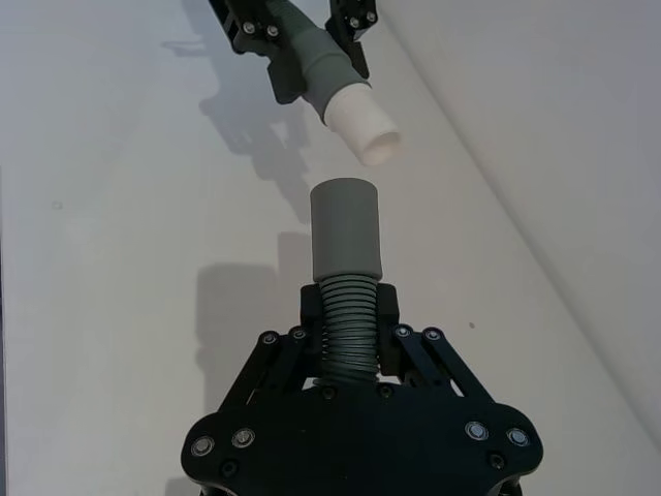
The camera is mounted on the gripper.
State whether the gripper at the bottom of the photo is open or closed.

It is closed around a grey corrugated tube.

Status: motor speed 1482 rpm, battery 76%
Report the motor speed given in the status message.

1482 rpm

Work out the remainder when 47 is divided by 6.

The remainder is 5.

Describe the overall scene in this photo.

A black gripper at the bottom reaches up over a plain pale surface, with a grey corrugated tube ending in a smooth grey sleeve between its fingers. At the top, another black gripper holds a grey piece with a white cylindrical end. Soft shadows fall across the surface.

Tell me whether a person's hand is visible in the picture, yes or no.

No, none is visible.

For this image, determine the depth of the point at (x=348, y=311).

About 6.3 in

